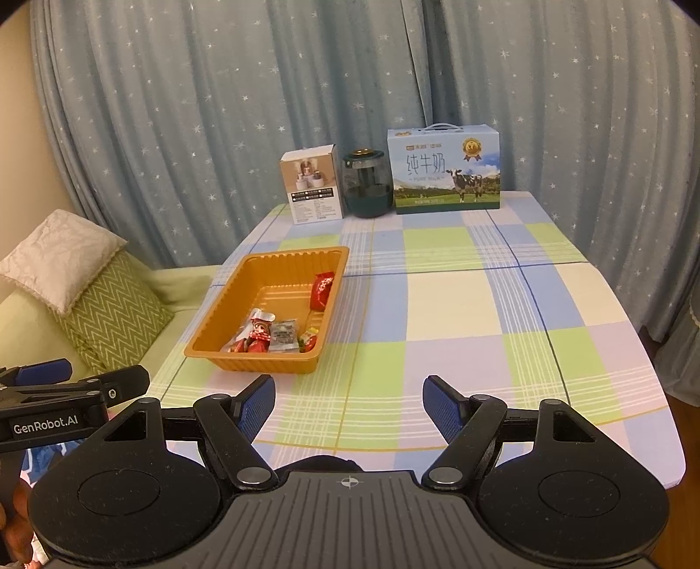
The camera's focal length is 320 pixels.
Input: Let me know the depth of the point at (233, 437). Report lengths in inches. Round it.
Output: 3in.
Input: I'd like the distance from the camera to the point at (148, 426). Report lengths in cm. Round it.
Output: 7cm.
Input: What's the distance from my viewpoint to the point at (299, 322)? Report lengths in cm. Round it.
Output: 55cm.
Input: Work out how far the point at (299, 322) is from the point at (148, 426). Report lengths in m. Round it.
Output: 0.48m.
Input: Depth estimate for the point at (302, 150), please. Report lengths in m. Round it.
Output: 0.79m.
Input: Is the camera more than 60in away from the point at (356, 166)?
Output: No.
